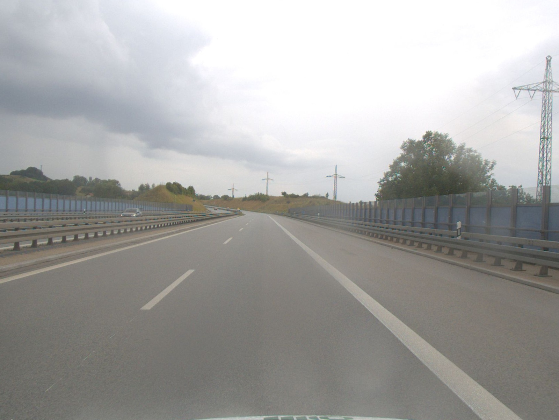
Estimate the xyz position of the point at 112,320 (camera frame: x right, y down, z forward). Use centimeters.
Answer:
(-230, 145, 776)

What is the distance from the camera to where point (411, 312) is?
28.6 feet

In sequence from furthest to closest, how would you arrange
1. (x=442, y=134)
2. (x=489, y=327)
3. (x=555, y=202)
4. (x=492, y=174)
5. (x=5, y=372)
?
(x=442, y=134) > (x=492, y=174) > (x=555, y=202) > (x=489, y=327) > (x=5, y=372)

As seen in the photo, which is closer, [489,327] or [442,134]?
[489,327]

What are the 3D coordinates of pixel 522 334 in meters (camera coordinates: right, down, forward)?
(3.11, 1.52, 7.22)

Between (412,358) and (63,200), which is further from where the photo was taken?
(63,200)

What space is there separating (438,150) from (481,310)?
41.3 meters

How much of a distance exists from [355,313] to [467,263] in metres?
9.21

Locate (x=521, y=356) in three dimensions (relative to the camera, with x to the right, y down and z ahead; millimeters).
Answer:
(2624, 1507, 6126)

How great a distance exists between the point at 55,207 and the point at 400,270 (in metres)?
52.7

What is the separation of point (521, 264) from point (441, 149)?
29875 mm

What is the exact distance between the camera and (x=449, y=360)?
5.91 m

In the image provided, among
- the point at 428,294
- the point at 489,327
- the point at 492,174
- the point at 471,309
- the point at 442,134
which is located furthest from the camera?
the point at 442,134

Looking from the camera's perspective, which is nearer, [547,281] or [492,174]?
[547,281]

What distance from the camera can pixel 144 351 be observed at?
6.03m

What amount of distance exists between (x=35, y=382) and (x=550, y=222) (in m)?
14.5

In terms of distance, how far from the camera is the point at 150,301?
9383 millimetres

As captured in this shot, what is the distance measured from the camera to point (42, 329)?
279 inches

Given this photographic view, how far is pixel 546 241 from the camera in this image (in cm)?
1335

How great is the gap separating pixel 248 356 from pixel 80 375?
1.66 metres

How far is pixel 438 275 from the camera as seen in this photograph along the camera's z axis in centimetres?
1388

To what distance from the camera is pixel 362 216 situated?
4565cm

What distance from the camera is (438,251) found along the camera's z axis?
69.1 ft
